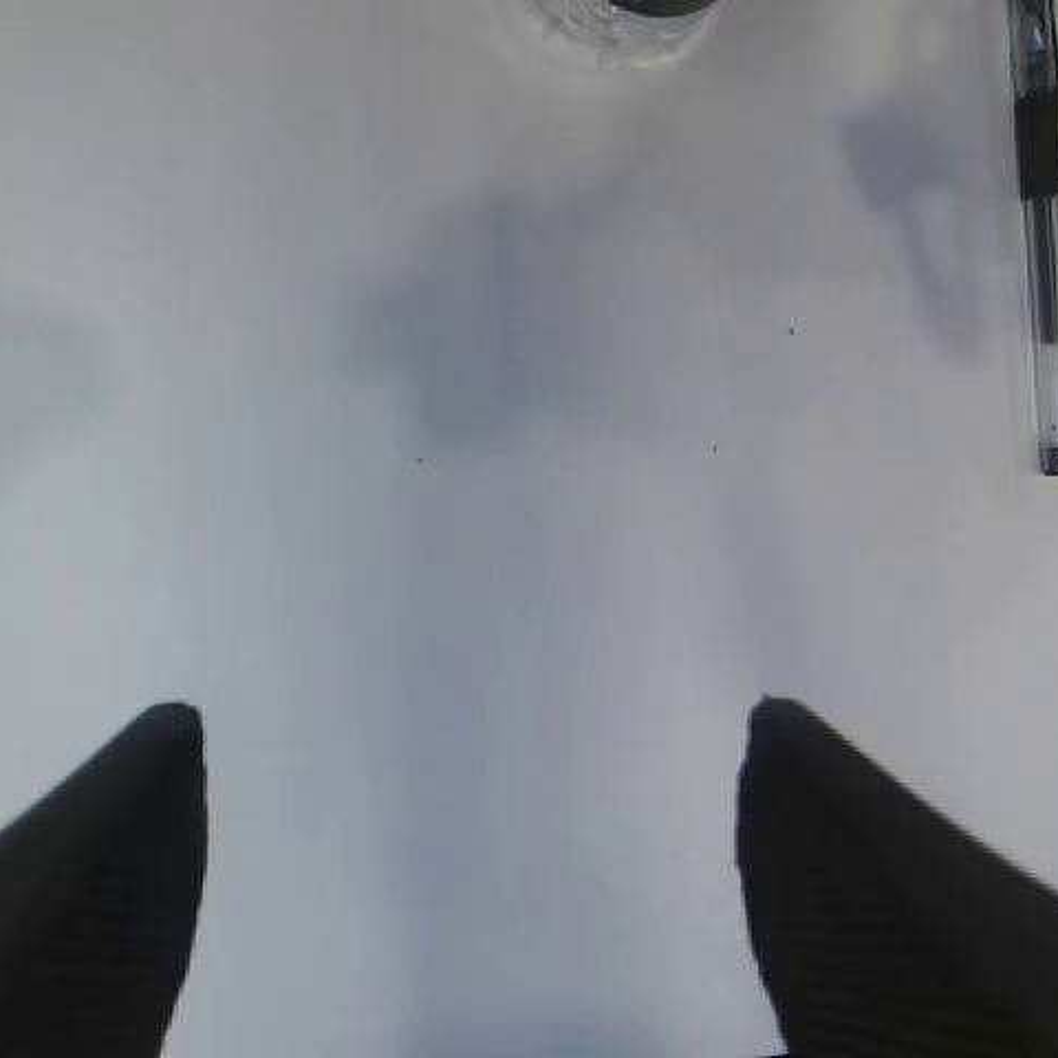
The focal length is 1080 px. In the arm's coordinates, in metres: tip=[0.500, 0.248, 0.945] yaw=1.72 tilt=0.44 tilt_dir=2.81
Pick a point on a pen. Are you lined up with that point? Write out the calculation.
Pen: pixel (1034, 42)
Spot straight below the gripper: (330, 624)
Gap right in the image ≈ 0.205 m
Gap up in the image ≈ 0.170 m
Image right, in the arm's axes = (cos(yaw), sin(yaw)) = (cos(1.72), sin(1.72)) = (-0.149, 0.989)
Image up, in the arm's axes = (-sin(yaw), cos(yaw)) = (-0.989, -0.149)
Move = gap right · image right + gap up · image up = 0.205 · (-0.149, 0.989) + 0.170 · (-0.989, -0.149) = (-0.199, 0.177) m
New position = tip + move = (0.500, 0.248) + (-0.199, 0.177) = (0.301, 0.425) m
Length of the move = √((-0.199)² + 0.177²) = 0.266 m
Lined up (within 0.02 m)? 0.266 ≥ 0.02, so no
